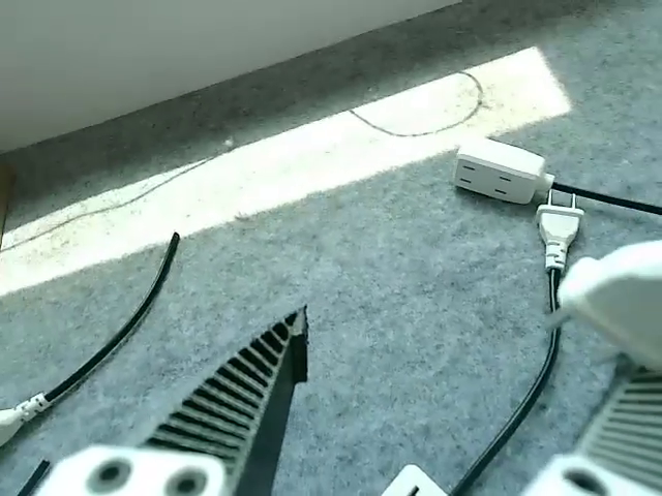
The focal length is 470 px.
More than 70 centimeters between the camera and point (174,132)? No.
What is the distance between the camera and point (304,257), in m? 0.289 meters.
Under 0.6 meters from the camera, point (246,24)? Yes.
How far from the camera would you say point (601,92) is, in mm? 335 millimeters.
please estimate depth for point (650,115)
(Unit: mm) 312 millimeters.
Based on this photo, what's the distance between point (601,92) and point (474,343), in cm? 22.5 centimeters.
